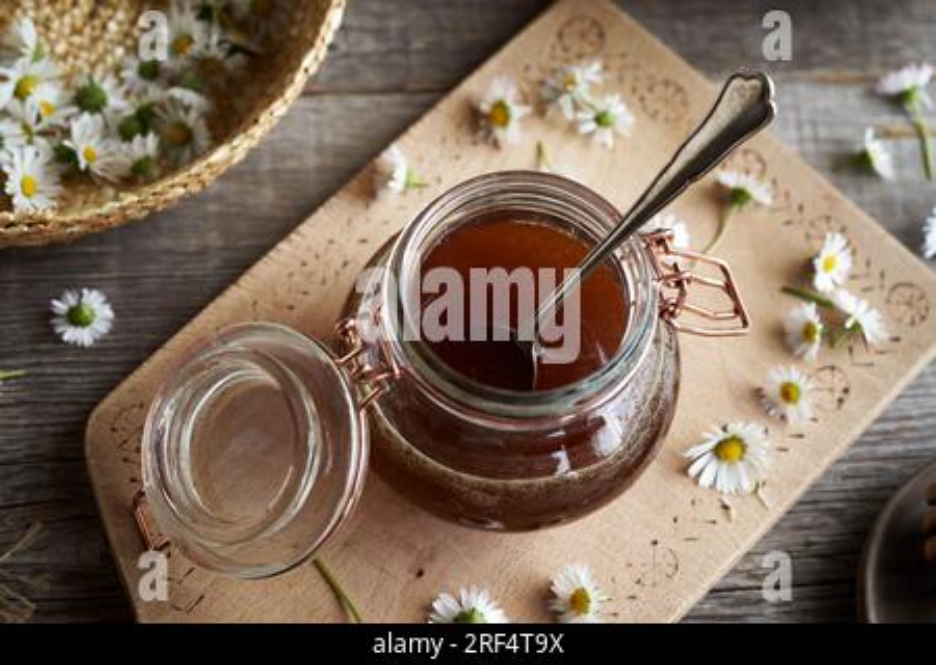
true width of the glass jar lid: 3.2 inches
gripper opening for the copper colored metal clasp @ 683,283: 1.1 inches
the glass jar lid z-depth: 27.6 inches
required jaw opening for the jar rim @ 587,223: 3.3 inches
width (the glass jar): 3.5 inches
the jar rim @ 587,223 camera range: 25.7 inches
